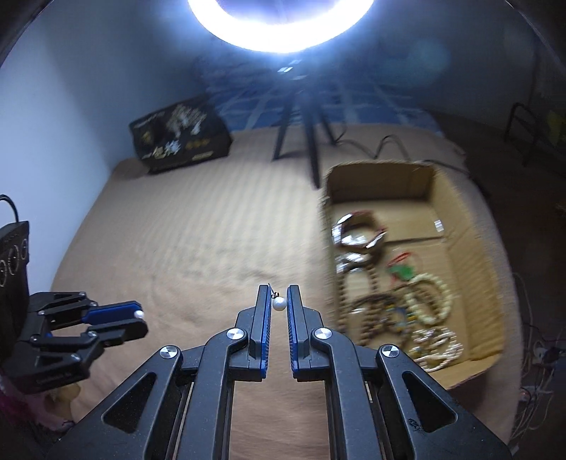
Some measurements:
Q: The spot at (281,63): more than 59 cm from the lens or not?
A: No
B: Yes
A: B
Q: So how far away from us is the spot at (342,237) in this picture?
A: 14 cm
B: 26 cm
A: B
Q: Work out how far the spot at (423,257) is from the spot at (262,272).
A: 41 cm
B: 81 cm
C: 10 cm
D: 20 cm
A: D
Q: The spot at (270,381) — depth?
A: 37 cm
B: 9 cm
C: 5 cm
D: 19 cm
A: D
